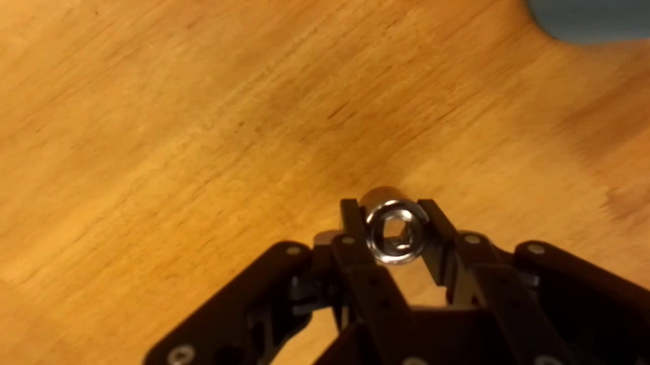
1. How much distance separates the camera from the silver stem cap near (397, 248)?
Roughly 15.9 centimeters.
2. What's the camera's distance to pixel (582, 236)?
Roughly 19.3 centimeters.
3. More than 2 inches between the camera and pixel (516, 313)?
Yes.
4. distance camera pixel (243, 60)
Roughly 18.0 centimeters.
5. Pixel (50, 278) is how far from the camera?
Roughly 20.4 centimeters.
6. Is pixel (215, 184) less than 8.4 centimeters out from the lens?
No.
